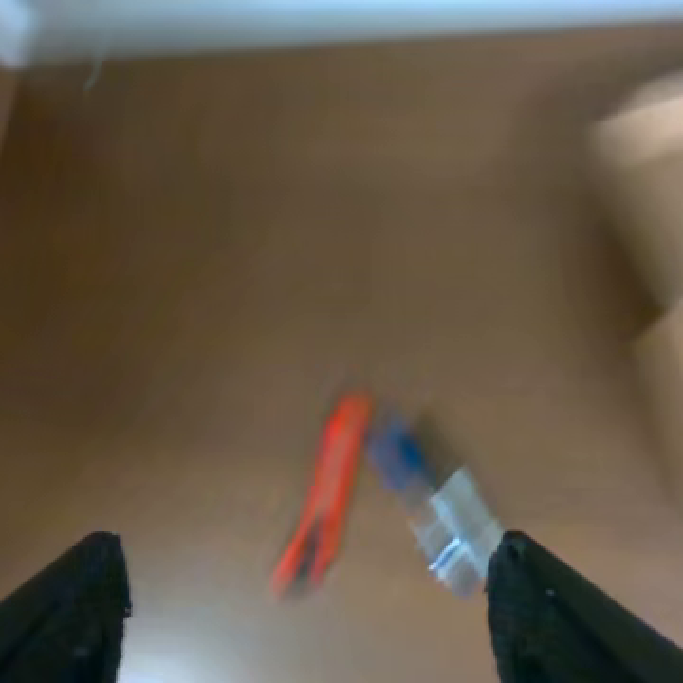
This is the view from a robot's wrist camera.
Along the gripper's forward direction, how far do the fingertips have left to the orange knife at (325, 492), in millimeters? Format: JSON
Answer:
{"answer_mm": 308}
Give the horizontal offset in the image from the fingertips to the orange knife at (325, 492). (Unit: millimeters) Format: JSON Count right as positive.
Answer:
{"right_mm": 7}
